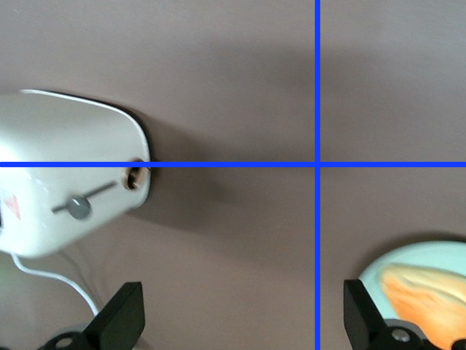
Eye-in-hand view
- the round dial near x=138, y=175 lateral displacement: 14.5 centimetres left
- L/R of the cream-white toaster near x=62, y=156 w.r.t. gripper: left
